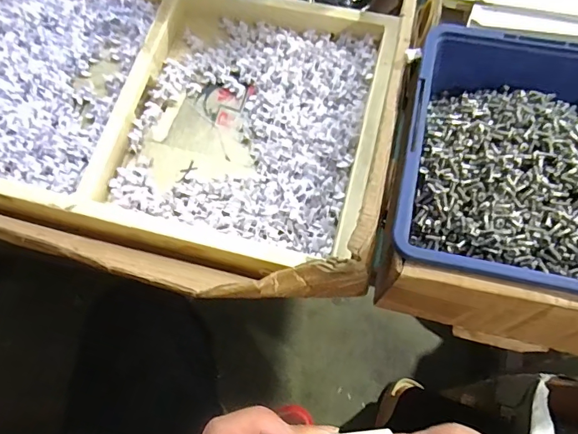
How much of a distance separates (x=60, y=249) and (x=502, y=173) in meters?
0.24

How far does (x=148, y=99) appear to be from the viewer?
308 millimetres

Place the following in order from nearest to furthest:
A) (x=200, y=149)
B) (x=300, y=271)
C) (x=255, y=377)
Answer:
(x=300, y=271)
(x=200, y=149)
(x=255, y=377)

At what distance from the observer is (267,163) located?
11.20 inches

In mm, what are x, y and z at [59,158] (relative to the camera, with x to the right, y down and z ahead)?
(-149, -37, 279)

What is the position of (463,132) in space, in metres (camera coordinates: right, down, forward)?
(0.094, -0.044, 0.257)

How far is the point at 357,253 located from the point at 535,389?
0.53 meters

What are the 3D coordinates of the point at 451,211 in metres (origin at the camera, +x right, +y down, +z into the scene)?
(0.085, -0.001, 0.245)

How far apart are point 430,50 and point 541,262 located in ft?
0.43

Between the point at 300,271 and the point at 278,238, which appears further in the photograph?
the point at 278,238

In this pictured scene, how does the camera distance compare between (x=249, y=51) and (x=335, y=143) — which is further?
(x=249, y=51)

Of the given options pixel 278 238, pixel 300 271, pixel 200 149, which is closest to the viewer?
pixel 300 271

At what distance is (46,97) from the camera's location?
298mm

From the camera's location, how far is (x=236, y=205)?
0.899 feet

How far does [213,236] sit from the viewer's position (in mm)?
261

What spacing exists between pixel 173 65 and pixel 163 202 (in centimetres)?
10.7

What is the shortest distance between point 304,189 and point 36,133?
0.582 ft

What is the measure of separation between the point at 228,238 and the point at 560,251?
0.17 metres

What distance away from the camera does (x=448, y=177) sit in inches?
9.77

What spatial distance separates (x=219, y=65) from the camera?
32.3cm

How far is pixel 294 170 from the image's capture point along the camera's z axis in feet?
0.93

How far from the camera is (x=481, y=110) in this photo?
0.27m

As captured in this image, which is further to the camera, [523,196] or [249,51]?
[249,51]
